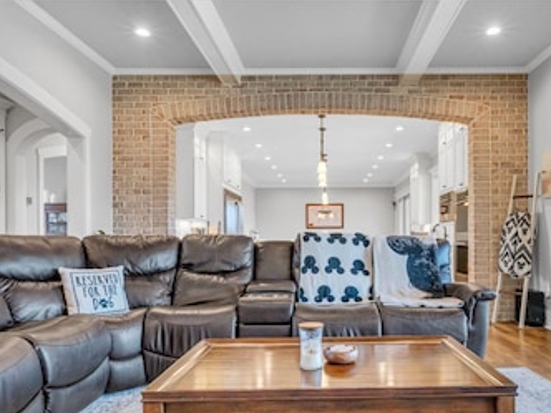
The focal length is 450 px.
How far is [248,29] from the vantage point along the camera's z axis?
4.14 metres

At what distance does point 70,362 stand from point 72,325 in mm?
251

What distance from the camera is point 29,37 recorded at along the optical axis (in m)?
3.98

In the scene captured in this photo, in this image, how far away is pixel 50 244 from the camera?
10.5ft

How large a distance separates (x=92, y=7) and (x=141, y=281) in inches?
89.7

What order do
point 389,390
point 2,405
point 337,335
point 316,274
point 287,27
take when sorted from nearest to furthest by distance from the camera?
point 389,390
point 2,405
point 337,335
point 316,274
point 287,27

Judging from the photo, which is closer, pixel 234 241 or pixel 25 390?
pixel 25 390

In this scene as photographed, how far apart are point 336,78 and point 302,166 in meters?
5.82

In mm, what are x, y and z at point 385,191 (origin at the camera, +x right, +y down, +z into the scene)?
(3500, -435, 13754)

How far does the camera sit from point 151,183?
5.22m

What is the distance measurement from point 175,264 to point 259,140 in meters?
5.12

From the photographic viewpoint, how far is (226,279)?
340cm

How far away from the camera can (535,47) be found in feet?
14.0

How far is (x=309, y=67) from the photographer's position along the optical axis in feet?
16.3

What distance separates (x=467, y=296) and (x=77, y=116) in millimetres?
3864

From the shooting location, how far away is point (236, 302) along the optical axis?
307 centimetres

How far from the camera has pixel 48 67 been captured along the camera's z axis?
4.20 m

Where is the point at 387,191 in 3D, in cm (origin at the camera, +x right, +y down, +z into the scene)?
(355, -44, 1376)

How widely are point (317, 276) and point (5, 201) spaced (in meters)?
4.13

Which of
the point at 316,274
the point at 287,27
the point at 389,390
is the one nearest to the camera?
the point at 389,390

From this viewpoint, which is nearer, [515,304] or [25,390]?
[25,390]

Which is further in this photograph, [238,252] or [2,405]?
[238,252]

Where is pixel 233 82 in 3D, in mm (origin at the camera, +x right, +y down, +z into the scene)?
(-431, -1354, 5113)
